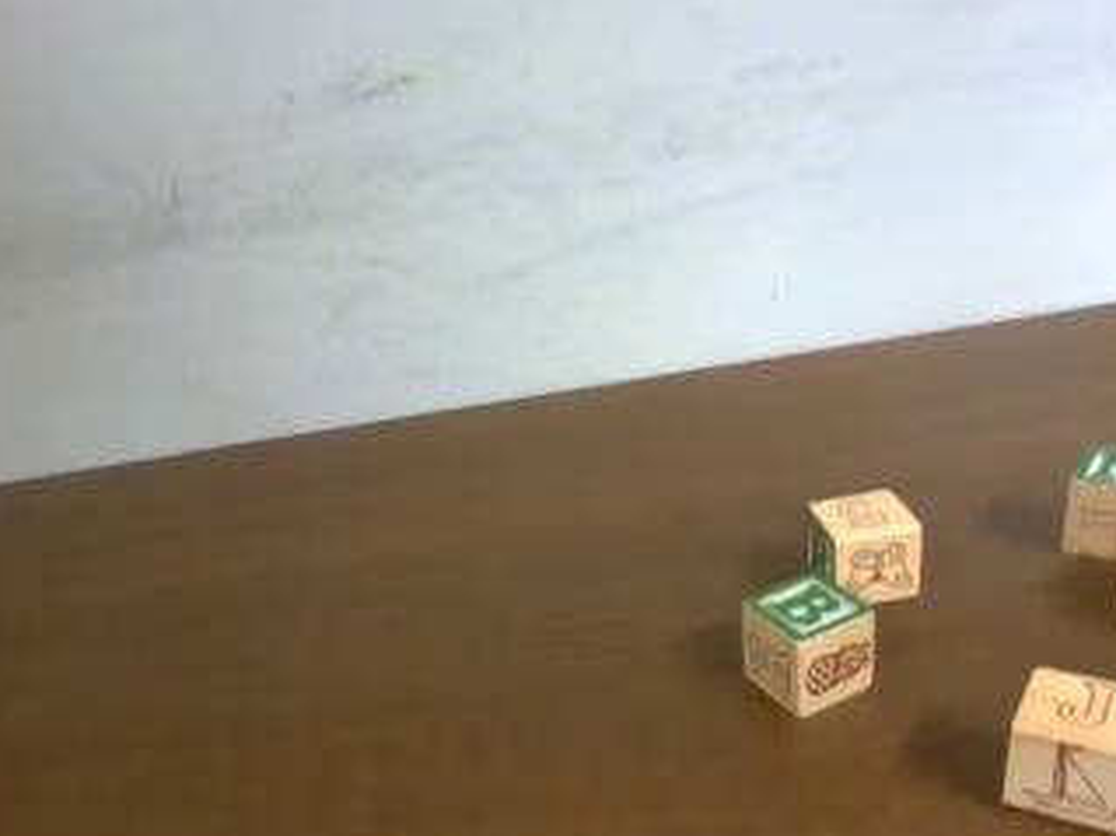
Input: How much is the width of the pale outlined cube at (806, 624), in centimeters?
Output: About 4.0 centimeters across.
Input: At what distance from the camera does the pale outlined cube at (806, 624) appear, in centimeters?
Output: The camera is 35.9 centimeters from the pale outlined cube at (806, 624).
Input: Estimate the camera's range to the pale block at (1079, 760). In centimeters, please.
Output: I'd say 29.7 centimeters.
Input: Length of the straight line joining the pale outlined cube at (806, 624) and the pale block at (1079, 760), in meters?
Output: 0.087 meters or so.
